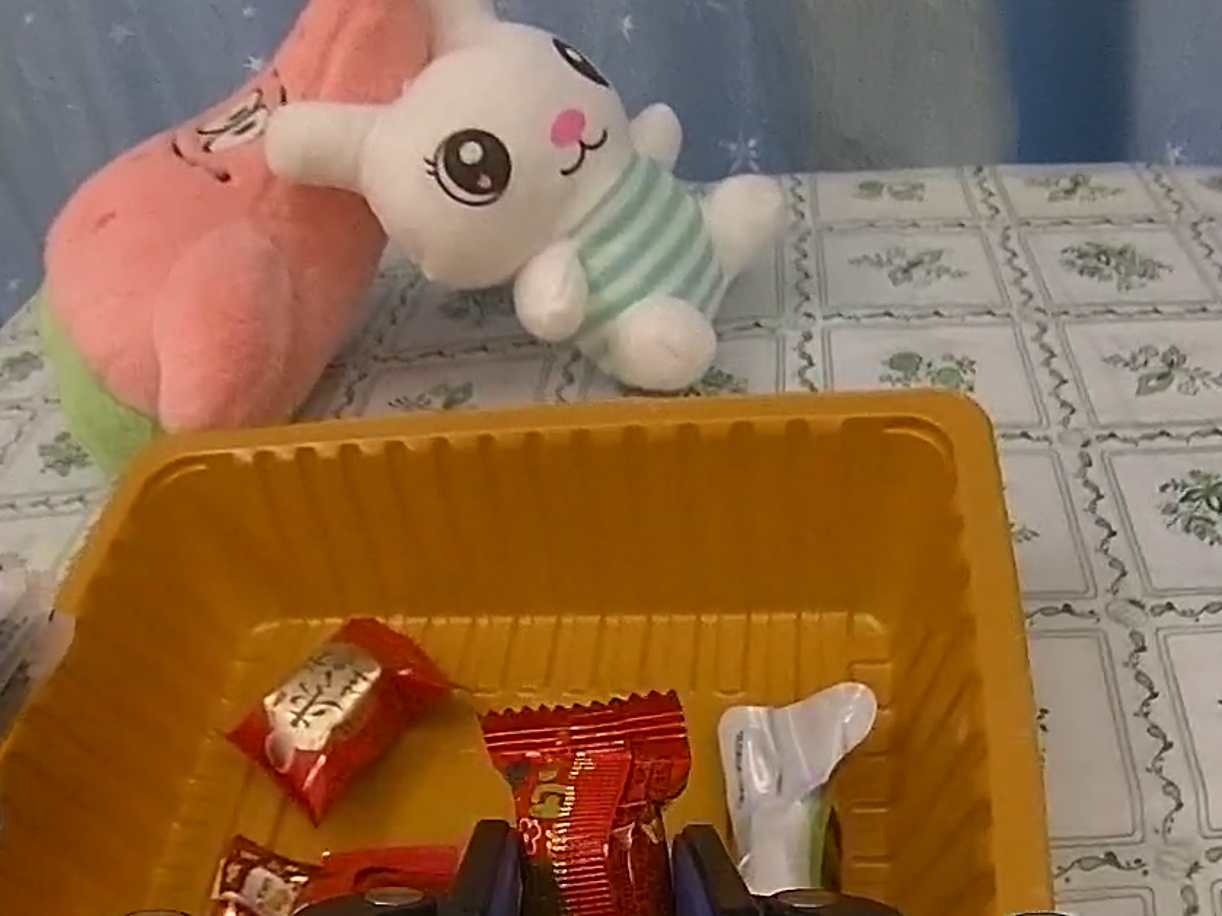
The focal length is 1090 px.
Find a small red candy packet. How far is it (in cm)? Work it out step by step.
Location: (366, 683)
Endpoints: (274, 775), (410, 639)
Size in the image = √((410 − 274)² + (775 − 639)²) = 192 px
Physical size ≈ 5.8 cm
Depth = focal length × physical size ÷ size in the image = 1090 × 5.8 ÷ 192 = 32.9 cm
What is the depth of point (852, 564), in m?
0.316
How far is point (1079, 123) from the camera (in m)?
0.571
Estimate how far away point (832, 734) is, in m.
0.270
